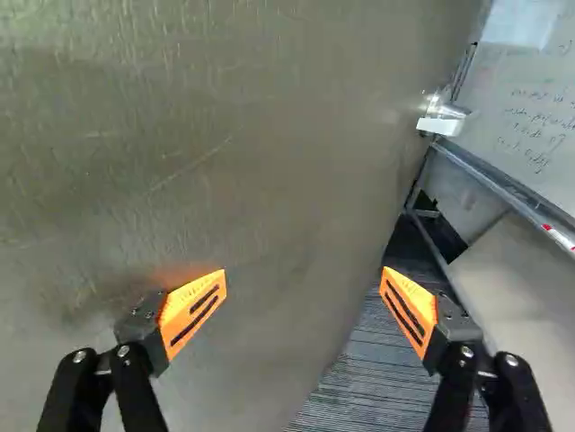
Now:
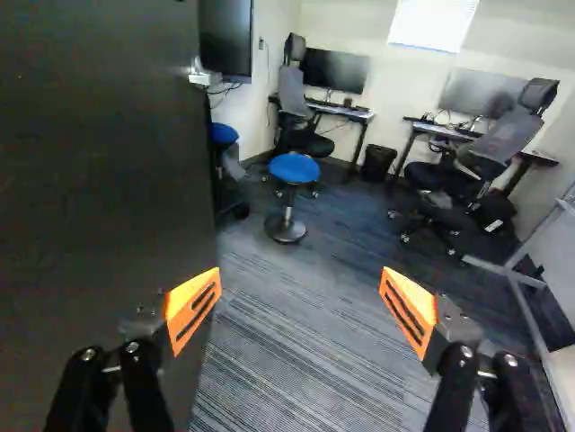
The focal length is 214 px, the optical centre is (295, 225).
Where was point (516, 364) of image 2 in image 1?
on the gripper
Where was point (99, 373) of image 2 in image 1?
on the gripper
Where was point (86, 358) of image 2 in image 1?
on the gripper
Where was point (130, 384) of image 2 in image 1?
on the gripper
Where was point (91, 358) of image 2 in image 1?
on the gripper
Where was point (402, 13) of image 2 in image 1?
out of view
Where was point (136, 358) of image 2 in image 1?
on the gripper
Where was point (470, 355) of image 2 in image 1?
on the gripper
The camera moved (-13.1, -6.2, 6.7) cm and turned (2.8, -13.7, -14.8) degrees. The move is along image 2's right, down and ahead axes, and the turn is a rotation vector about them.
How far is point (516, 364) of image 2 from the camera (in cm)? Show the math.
Match in image 1: it moves with the camera, so can't triangulate
Estimated depth ≈ 9.5 cm
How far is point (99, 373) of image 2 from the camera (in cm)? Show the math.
Match in image 1: it moves with the camera, so can't triangulate
Estimated depth ≈ 9.7 cm
